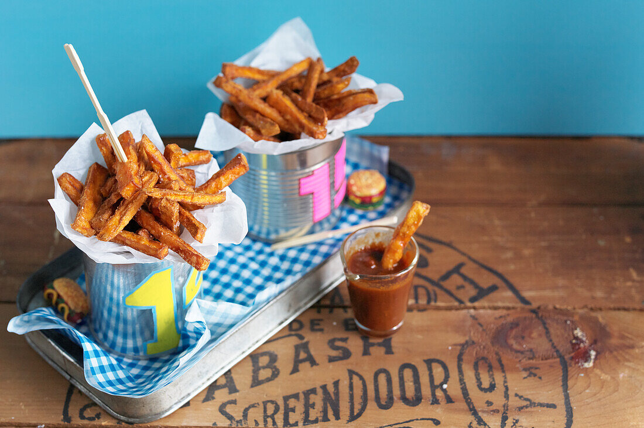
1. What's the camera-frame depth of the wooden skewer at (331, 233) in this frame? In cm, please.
approximately 83 centimeters
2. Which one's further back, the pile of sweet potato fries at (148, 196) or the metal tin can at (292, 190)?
the metal tin can
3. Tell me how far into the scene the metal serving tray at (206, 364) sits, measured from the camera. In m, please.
approximately 0.71 meters
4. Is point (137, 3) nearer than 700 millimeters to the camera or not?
no
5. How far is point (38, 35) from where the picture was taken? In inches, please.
approximately 36 inches
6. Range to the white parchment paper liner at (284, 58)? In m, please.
approximately 0.87 meters
